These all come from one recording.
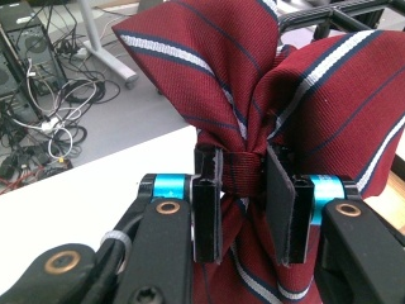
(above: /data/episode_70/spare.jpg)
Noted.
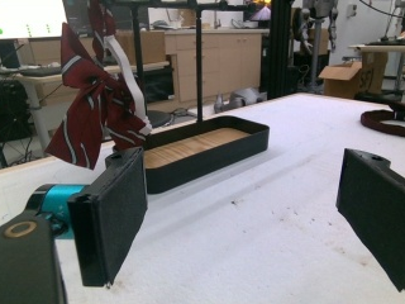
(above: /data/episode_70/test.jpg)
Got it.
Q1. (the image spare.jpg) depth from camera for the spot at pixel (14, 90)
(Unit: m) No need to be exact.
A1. 1.18m

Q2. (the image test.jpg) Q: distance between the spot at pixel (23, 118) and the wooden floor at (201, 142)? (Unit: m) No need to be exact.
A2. 2.60m

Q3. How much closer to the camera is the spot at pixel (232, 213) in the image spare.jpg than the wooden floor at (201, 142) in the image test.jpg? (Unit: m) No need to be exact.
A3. 0.30m

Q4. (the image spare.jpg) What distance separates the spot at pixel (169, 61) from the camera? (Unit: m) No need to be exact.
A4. 0.09m

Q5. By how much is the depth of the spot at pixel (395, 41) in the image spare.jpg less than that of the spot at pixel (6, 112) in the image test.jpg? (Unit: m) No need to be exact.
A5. 2.32m

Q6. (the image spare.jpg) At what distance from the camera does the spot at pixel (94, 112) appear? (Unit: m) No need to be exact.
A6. 1.38m

